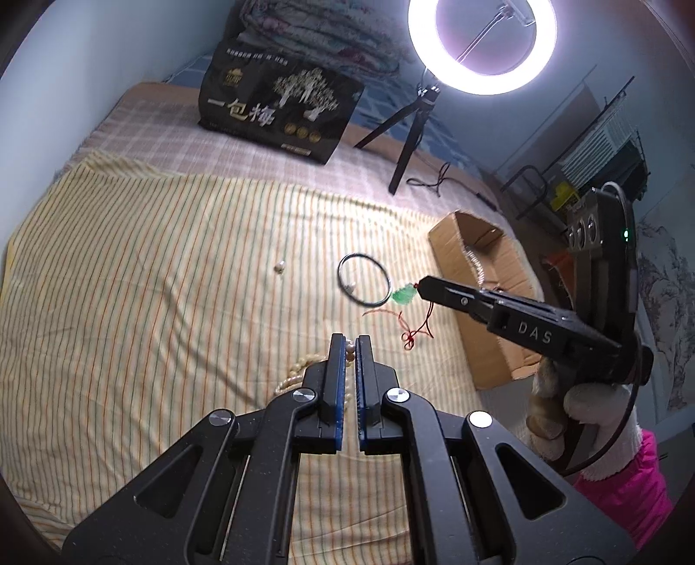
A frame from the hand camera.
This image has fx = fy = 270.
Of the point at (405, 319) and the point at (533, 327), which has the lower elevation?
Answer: The point at (405, 319).
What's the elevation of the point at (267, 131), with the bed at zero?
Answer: 25 mm.
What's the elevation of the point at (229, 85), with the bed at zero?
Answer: 78 mm.
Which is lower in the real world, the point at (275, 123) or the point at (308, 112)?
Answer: The point at (275, 123).
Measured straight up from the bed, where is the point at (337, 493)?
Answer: 0 mm.
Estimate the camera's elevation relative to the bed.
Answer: 239 mm.
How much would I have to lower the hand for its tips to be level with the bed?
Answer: 123 mm.
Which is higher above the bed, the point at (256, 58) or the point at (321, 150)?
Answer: The point at (256, 58).
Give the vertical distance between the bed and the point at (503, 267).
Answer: 31 mm.
